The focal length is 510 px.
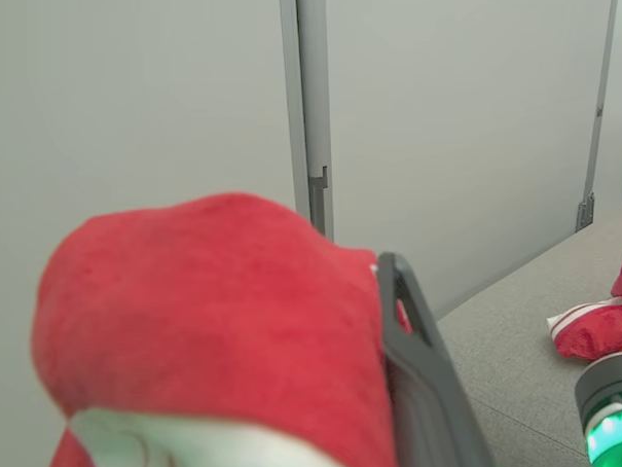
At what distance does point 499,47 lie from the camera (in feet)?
3.208

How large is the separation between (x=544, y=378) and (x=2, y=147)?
0.557 meters

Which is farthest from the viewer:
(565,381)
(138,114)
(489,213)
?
(489,213)

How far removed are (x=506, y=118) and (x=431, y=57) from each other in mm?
306

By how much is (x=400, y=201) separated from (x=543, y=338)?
41.4 centimetres

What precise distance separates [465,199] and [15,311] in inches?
31.41

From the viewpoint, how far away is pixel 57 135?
1.703 ft

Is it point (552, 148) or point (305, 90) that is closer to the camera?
point (305, 90)

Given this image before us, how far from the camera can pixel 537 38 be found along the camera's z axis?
1.067 m

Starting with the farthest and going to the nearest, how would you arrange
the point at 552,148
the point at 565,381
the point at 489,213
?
the point at 552,148
the point at 489,213
the point at 565,381

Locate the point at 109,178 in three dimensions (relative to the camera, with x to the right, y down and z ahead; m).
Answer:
(-0.208, -0.058, 0.561)

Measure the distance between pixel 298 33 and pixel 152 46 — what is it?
8.33 inches

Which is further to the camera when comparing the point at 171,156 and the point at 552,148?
the point at 552,148

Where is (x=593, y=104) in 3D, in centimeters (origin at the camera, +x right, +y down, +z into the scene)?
(80.3, -37.1, 133.9)

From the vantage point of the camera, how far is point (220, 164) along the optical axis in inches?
25.17

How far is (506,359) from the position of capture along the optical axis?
519mm

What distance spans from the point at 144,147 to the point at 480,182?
71.9cm

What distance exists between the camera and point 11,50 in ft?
1.576

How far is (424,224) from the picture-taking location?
955mm

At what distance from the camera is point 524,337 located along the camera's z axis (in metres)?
0.542

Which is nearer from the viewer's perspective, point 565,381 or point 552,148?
point 565,381

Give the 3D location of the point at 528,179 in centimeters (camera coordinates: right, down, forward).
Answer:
(54.1, -13.6, 119.6)

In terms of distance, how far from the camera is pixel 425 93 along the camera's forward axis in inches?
34.08
